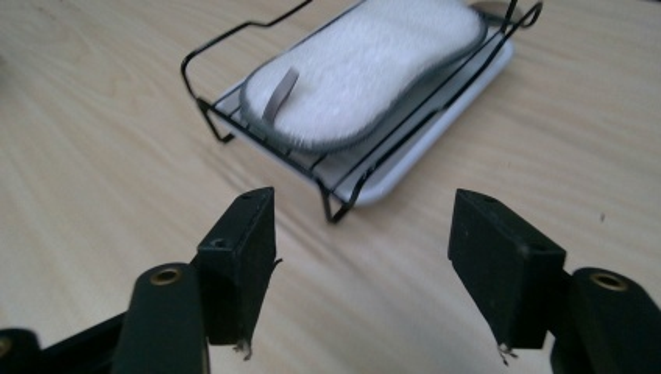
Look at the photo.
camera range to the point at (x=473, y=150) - 0.22 m.
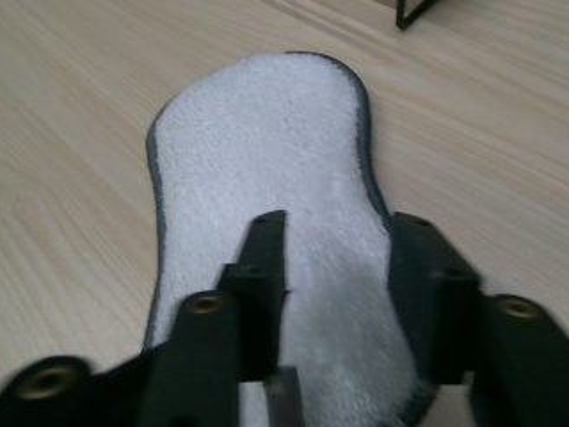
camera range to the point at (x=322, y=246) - 0.14 m.
